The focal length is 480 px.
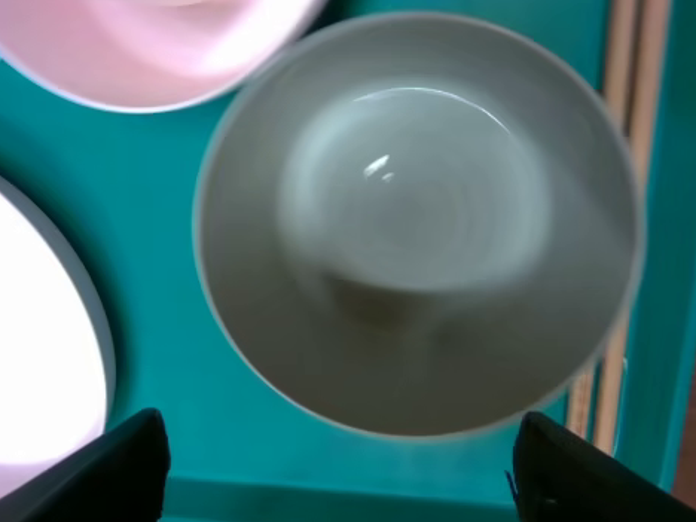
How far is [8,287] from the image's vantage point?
0.211 meters

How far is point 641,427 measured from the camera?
0.589 feet

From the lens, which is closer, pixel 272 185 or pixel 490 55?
pixel 490 55

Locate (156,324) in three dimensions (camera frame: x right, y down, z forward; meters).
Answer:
(-0.083, 0.028, 0.207)

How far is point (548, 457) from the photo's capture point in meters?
0.081

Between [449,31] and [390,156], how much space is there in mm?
53

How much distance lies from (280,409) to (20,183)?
14.5 cm

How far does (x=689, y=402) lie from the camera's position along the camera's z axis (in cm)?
18.2

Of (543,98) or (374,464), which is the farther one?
(374,464)

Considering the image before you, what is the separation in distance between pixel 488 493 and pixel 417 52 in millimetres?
177

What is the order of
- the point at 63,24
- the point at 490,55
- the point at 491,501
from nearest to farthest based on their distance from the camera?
the point at 490,55
the point at 63,24
the point at 491,501

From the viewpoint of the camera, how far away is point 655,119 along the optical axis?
0.150m

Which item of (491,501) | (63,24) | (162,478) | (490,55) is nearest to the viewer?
(162,478)

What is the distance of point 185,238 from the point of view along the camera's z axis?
192 millimetres

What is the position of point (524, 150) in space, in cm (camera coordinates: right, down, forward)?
(5.6, -3.5, 15.5)

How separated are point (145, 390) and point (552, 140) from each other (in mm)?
196

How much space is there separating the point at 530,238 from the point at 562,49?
0.196 feet

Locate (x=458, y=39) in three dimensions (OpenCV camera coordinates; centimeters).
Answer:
(2.8, -5.5, 12.1)

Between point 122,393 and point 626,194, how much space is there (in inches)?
8.51

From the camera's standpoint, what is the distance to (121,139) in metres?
0.184

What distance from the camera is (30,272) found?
0.206m

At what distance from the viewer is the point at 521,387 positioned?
0.473ft

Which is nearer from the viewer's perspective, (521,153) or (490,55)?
(490,55)
